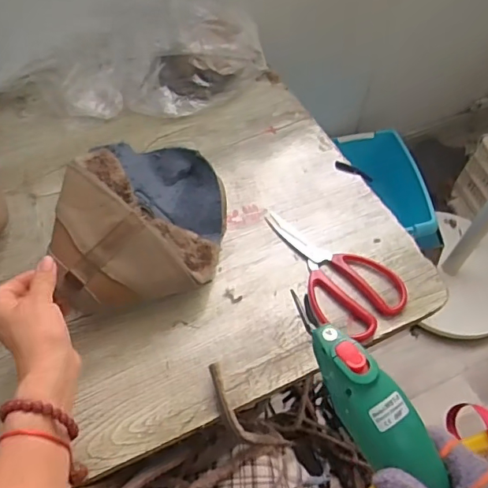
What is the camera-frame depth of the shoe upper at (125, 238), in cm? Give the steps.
Edge pixels: (53, 227), (226, 227)
Physical size across the line of sight ≈ 19.4 cm
Apparent size = 226 - 53 = 173 px
Focal length ≈ 500 px
Distance from the camera = focal length * physical size / apparent size = 500 * 19.4 / 173 = 56.1 cm
